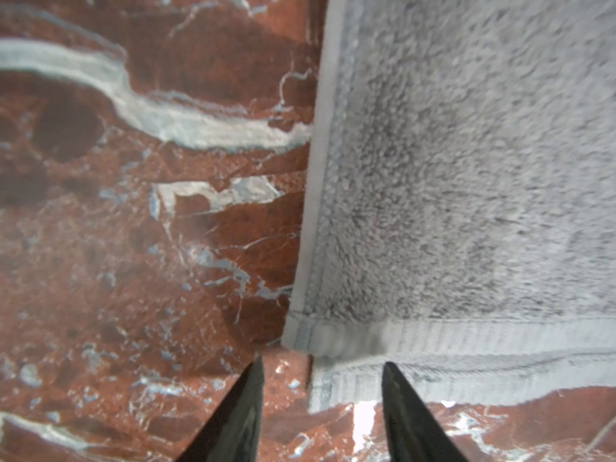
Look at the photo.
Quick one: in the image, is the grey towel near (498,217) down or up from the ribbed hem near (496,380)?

Up

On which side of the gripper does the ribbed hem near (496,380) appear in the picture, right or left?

Right

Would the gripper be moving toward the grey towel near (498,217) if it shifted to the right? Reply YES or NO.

YES

